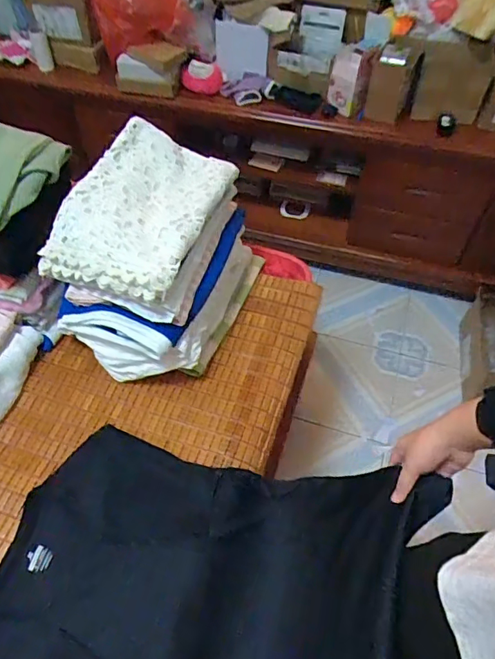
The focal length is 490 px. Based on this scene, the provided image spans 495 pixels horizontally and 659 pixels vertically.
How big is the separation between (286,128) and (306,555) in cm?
112.7

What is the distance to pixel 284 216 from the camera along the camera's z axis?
174.1 centimetres

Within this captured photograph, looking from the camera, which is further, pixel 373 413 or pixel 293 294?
pixel 373 413

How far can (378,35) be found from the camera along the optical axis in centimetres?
128.9

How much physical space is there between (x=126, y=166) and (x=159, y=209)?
0.328 ft

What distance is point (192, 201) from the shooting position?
0.770 m

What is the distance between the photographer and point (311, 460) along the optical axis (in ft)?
4.313

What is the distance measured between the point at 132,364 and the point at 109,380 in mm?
74

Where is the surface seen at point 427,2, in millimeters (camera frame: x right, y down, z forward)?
(455, -829, 1276)

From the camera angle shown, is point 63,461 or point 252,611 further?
point 63,461

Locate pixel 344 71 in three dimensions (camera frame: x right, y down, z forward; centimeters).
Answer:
(24.2, -65.4, 126.0)

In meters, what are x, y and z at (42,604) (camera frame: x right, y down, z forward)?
(-0.281, 0.376, 0.663)

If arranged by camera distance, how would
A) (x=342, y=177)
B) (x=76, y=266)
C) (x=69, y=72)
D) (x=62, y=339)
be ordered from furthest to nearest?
(x=342, y=177) > (x=69, y=72) > (x=62, y=339) > (x=76, y=266)

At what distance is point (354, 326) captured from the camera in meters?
1.646

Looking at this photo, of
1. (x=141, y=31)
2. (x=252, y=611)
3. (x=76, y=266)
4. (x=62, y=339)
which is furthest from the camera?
(x=141, y=31)

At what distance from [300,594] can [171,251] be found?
49.4cm

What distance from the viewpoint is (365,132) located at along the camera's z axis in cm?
136.1

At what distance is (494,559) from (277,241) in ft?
4.375

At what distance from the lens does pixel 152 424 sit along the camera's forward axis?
0.814 meters

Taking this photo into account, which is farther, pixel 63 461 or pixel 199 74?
pixel 199 74

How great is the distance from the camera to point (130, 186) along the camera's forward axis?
775 millimetres

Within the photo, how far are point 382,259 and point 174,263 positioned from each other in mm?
1119

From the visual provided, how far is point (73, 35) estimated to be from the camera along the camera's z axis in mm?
1247
